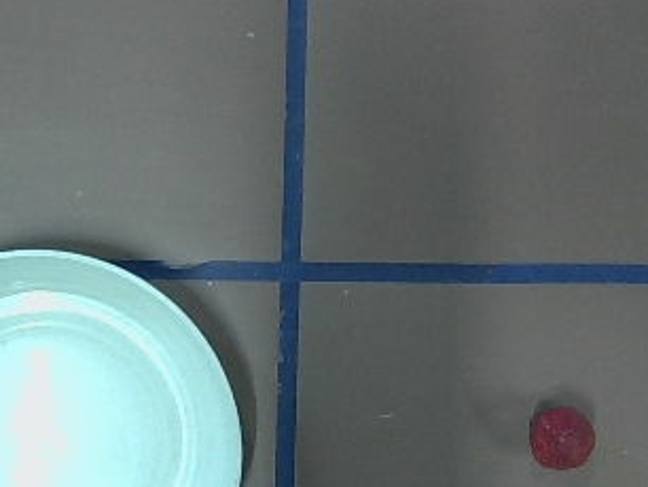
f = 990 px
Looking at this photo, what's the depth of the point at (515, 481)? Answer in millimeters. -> 515 mm.
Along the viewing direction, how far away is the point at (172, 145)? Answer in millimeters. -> 490 mm.
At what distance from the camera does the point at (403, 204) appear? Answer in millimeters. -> 501 mm.
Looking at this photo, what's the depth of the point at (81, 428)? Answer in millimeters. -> 489 mm.
